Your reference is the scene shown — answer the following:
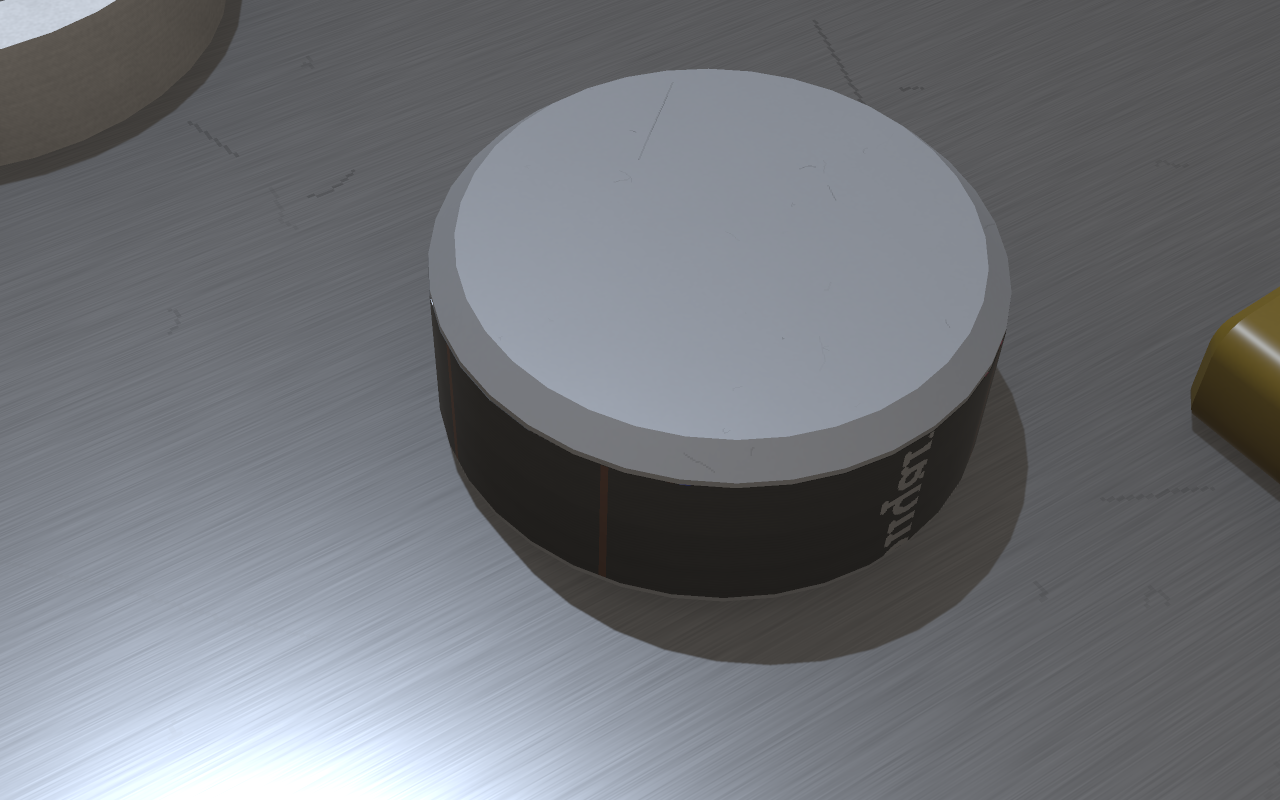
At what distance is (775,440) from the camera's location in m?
0.222

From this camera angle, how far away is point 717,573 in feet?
0.777

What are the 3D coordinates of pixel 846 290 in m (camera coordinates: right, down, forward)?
(0.029, -0.015, 0.240)

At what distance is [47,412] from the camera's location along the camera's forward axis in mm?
267

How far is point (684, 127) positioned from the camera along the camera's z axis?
0.262 metres

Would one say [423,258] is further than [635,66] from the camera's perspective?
No

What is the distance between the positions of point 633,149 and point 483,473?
5.4 centimetres

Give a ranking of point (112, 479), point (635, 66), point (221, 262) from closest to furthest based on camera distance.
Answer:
point (112, 479) → point (221, 262) → point (635, 66)

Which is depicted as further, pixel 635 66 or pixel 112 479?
pixel 635 66

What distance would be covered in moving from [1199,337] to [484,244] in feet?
0.404

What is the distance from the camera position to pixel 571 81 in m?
0.324

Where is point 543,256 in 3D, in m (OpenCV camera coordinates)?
(-0.014, -0.020, 0.243)

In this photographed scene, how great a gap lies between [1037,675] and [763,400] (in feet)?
0.188

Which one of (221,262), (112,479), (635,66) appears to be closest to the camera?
(112,479)

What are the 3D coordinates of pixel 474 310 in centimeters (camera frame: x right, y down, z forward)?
(-2.3, -1.2, 23.5)

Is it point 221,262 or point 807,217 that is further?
point 221,262

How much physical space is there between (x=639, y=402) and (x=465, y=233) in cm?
4.0

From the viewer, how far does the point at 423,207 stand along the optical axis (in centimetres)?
30.0

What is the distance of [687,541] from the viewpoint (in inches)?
9.12

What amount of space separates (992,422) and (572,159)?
7.8 cm

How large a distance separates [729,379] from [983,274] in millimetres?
42

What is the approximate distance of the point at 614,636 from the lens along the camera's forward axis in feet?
0.796

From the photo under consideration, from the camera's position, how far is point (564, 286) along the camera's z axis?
0.239m
